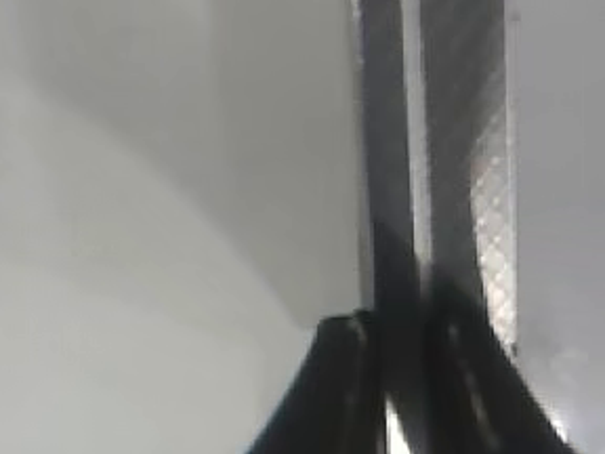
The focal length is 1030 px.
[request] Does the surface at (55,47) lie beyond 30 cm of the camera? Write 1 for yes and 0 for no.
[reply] 0
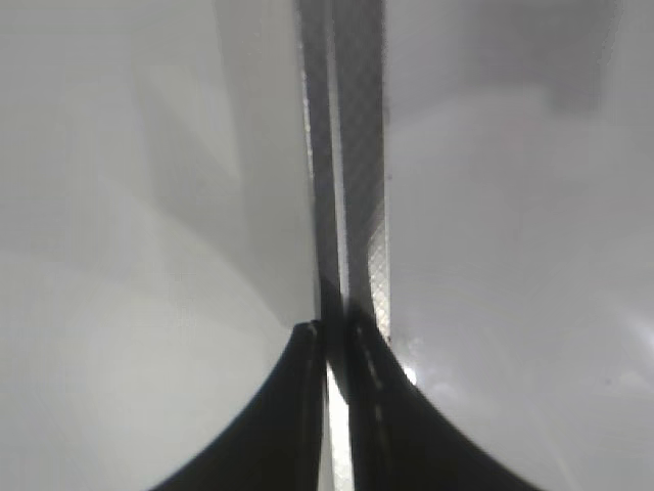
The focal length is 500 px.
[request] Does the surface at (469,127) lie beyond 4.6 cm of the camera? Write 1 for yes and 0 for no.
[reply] 1
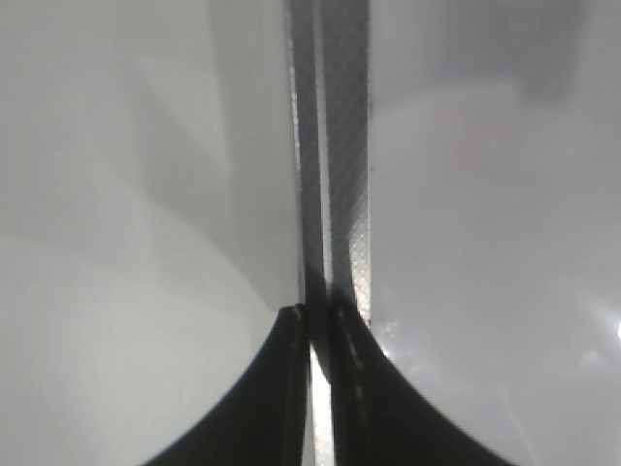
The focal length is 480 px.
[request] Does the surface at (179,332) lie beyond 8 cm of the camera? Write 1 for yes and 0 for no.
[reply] 1
